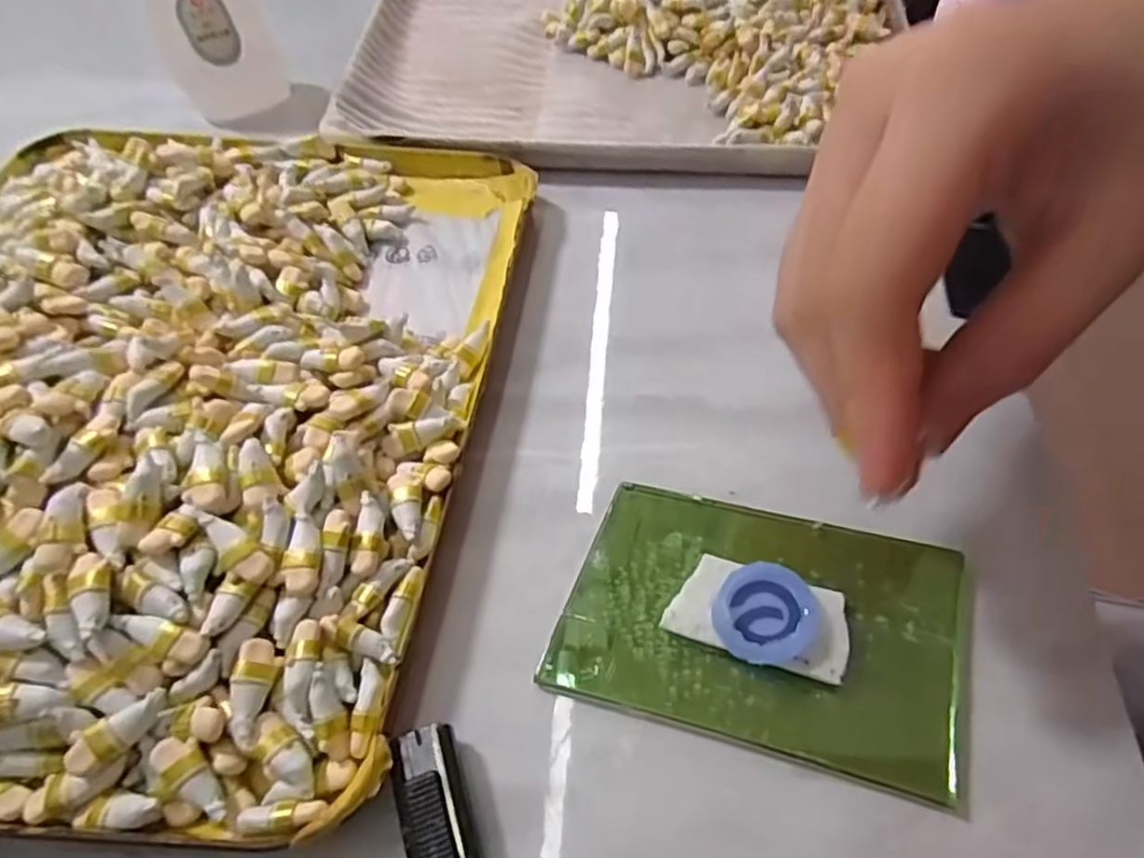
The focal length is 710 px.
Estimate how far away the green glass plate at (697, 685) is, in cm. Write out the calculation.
Endpoints: (572, 586), (968, 702)
Real size ≈ 11.0 cm
Size in the image = √((968 - 572)² + (702 - 586)²) = 413 px
Distance from the camera = focal length × real size / size in the image = 710 × 11.0 / 413 = 18.9 cm
